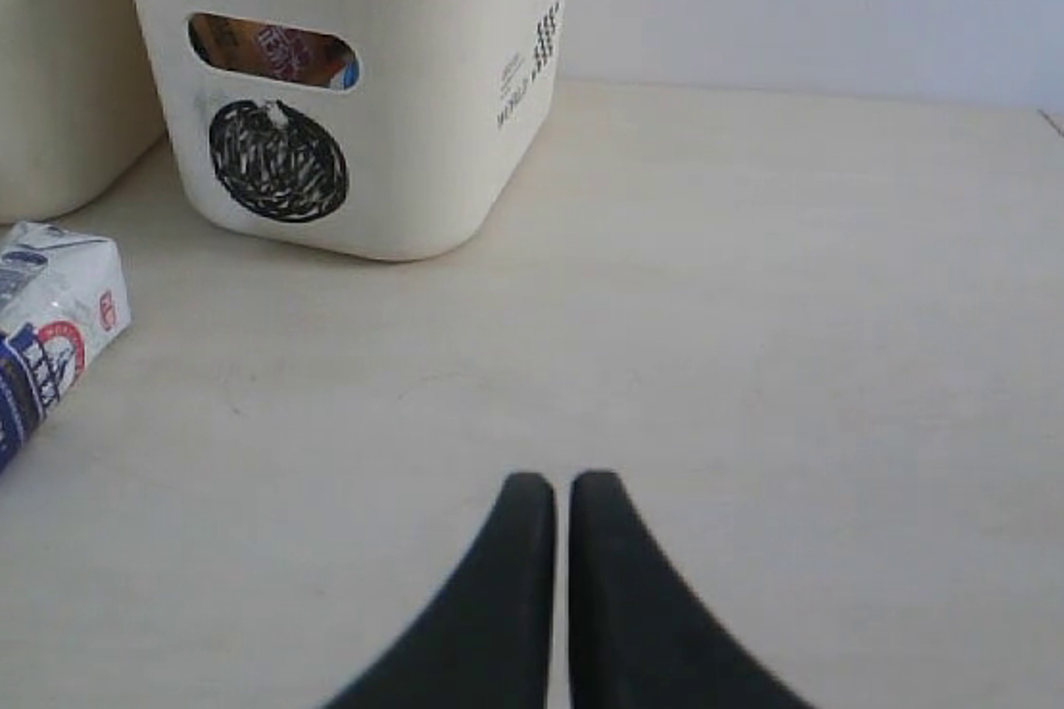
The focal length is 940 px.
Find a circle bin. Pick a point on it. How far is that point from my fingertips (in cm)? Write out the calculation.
Where the fingertips would meet: at (572, 536), depth ≈ 12.0 cm
Circle bin: at (454, 45), depth ≈ 39.6 cm
Ahead = object depth - fingertip depth = 39.6 - 12.0 = 27.6 cm
Right of the fingertips ≈ -5.1 cm
Down from the fingertips ≈ -13.2 cm
Straight-line distance = √(ahead² + right² + down²) = √(27.6² + (-5.1)² + (-13.2)²) = 31.0 cm
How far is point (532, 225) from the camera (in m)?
0.503
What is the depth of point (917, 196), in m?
0.561
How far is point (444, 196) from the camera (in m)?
0.446
